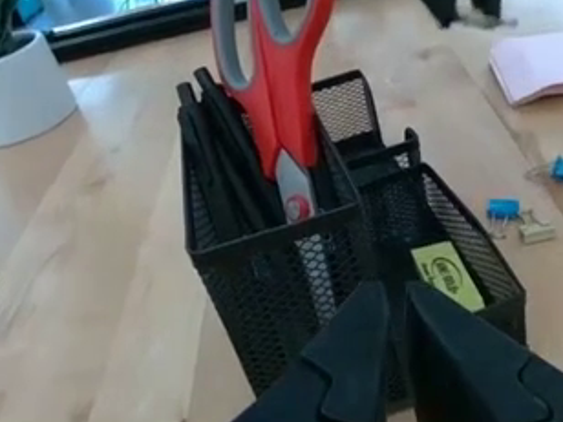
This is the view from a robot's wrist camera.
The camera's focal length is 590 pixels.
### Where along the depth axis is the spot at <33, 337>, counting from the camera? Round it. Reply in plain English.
The z-distance from the camera to the spot at <33, 337> is 33 centimetres.

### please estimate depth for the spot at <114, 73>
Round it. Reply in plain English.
Along the camera's viewing axis, the spot at <114, 73> is 65 centimetres out.

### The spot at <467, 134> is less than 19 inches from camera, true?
yes

